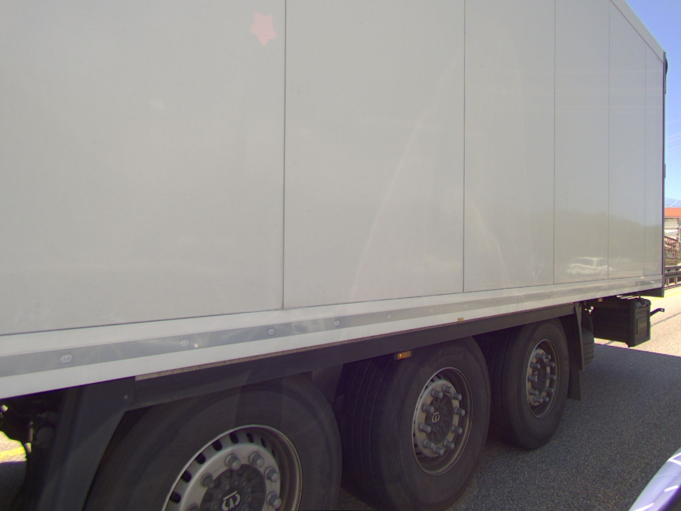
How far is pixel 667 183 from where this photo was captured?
5263 mm

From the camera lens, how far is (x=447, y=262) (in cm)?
214

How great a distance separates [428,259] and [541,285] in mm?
1409

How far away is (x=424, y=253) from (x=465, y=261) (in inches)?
25.2

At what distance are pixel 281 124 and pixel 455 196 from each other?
3.93 feet

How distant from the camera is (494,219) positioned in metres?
2.64

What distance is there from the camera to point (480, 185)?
8.24 ft

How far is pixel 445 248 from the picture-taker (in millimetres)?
2317

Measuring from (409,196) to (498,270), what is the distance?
3.78 ft

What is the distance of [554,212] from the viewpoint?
124 inches

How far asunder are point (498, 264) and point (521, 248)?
334mm

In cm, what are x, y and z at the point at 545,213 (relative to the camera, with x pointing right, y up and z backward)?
(150, 29, -305)

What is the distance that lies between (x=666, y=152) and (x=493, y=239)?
4268 mm

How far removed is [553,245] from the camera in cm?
316

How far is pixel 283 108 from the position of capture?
1324mm

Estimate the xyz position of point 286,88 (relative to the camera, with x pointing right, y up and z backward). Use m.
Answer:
(-0.17, 0.52, -1.36)

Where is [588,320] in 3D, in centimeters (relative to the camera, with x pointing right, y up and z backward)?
(347, -87, -589)

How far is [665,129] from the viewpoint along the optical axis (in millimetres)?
5194
